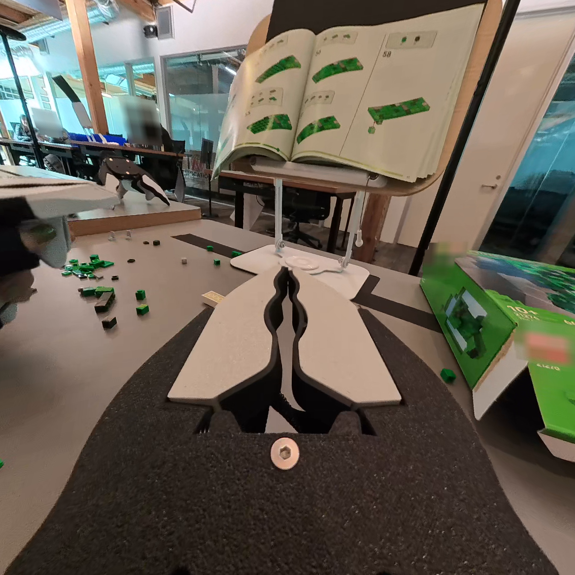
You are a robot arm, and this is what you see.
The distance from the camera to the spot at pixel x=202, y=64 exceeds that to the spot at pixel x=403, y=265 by 154 cm.
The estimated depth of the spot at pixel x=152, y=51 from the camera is 445 cm.
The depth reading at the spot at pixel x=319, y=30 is 34 cm.
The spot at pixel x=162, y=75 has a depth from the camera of 457 cm.
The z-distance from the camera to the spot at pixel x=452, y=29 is 27 cm.
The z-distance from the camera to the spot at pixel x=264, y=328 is 9 cm.
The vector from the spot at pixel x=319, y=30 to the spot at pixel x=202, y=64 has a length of 549 cm.
